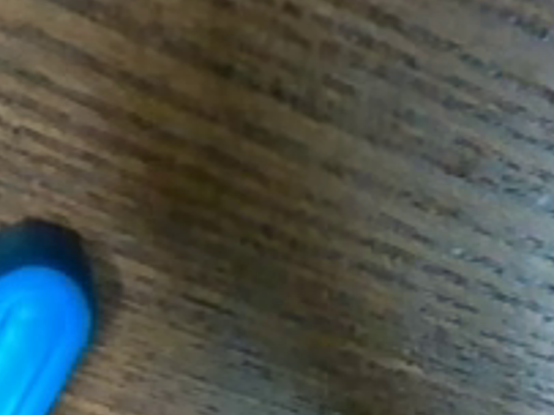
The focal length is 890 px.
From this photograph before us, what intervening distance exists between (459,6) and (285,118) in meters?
0.015

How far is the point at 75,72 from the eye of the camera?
6.7cm

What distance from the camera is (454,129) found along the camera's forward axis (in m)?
0.076

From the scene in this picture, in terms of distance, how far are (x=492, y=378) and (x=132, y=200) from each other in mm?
38

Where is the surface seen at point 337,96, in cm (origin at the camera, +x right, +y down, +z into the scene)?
(0.4, -0.8, 7.2)

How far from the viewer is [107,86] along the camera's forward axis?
0.068 metres

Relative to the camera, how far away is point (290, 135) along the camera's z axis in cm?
7.3

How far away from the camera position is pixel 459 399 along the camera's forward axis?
0.087 meters

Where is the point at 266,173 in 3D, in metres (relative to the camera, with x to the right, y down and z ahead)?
(-0.001, -0.003, 0.074)

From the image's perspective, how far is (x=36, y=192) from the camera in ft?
0.229

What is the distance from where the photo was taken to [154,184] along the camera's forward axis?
7.2 centimetres

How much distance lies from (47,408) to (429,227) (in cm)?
3.5

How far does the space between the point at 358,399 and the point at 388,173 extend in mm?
22

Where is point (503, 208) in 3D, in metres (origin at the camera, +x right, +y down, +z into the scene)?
(0.018, 0.000, 0.079)

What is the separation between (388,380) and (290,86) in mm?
30

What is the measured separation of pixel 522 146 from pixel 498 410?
26 millimetres

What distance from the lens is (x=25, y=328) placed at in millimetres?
63

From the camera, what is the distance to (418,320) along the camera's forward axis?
82 mm
